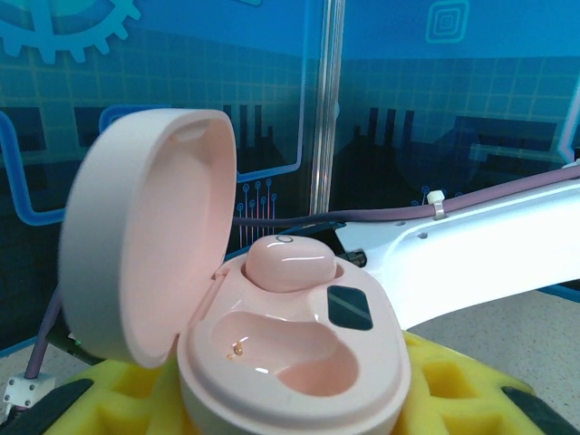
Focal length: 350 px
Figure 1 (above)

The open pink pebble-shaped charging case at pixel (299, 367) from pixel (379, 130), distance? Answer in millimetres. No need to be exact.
Close to 838 mm.

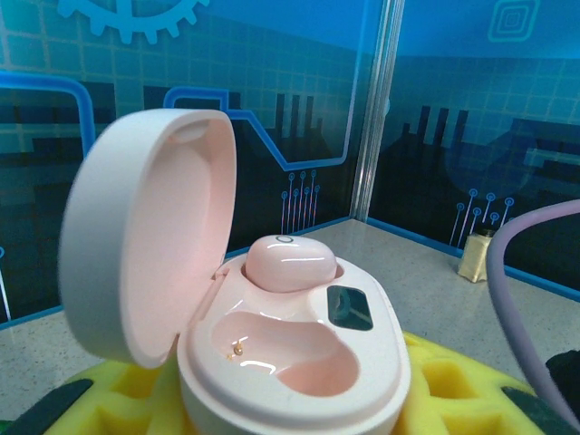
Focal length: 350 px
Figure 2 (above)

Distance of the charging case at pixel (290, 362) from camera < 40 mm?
no

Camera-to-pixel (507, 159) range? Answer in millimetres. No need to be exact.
Maybe 725 mm.

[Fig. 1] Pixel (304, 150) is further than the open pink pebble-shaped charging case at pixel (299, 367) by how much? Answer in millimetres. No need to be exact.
By about 834 mm.

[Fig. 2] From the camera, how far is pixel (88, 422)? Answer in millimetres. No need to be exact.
Roughly 54 mm from the viewpoint.

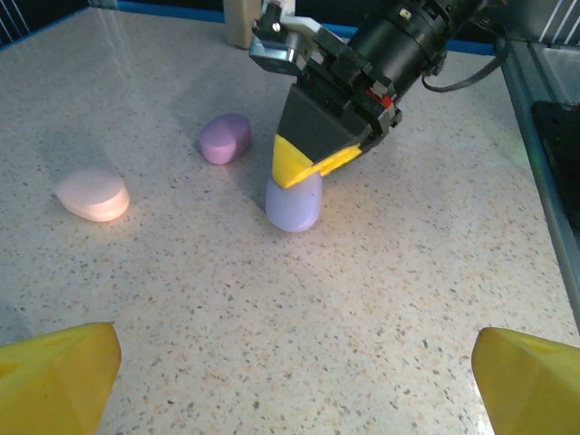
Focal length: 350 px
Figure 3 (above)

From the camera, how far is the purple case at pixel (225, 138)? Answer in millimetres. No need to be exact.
326 mm, roughly.

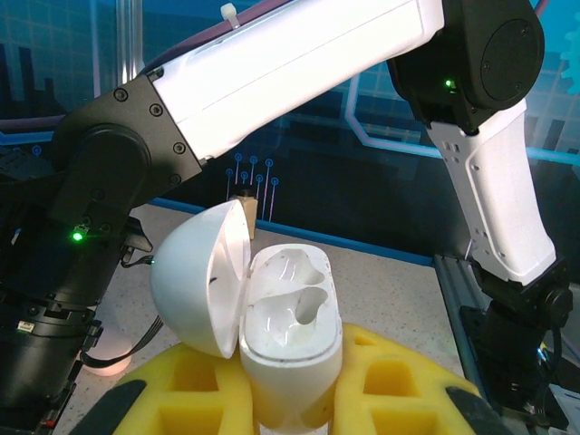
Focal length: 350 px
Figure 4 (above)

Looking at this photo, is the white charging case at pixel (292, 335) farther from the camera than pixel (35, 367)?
no

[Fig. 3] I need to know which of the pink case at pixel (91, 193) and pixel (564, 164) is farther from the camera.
Farther: pixel (564, 164)

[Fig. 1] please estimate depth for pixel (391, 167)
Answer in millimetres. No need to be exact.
Depth: 844 mm.

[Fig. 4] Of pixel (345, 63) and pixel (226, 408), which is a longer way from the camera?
Pixel (345, 63) is further.

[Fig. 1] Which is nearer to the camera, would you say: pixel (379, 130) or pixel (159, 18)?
It's pixel (159, 18).

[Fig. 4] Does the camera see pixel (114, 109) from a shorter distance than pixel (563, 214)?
yes

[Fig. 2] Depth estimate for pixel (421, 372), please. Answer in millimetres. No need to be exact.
Roughly 67 mm.

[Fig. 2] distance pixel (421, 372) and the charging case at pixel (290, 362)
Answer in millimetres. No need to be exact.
25 mm or so.

